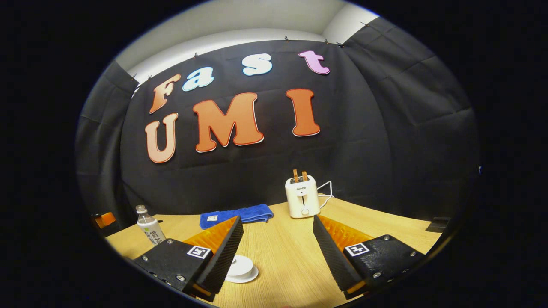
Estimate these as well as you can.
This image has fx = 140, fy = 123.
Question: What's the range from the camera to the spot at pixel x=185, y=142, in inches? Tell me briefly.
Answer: Around 25.7in.

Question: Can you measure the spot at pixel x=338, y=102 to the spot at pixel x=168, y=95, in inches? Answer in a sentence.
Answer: The distance is about 44.4in.

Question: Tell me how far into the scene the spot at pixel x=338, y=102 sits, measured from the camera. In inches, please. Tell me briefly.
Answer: Roughly 29.3in from the viewpoint.

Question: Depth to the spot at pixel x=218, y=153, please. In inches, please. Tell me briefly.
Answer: Depth: 27.2in.

